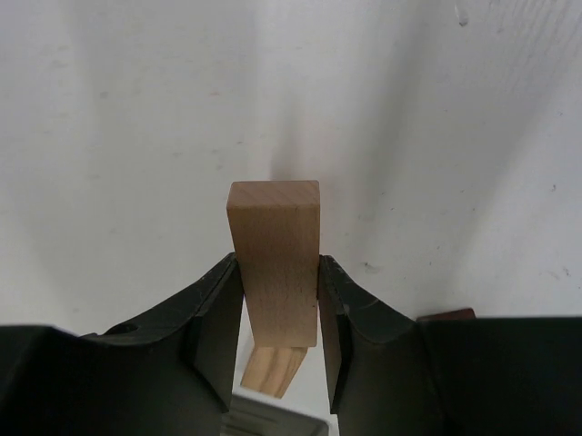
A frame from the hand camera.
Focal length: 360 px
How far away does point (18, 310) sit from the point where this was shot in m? Looking through the camera, point (18, 310) is about 0.254 meters away.
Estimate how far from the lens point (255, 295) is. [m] Relative to the camera, point (255, 295) sits at a depth of 0.146 meters.
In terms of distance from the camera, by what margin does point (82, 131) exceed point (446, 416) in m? Compared with point (446, 416), point (82, 131) is farther from the lens by 0.125 meters.
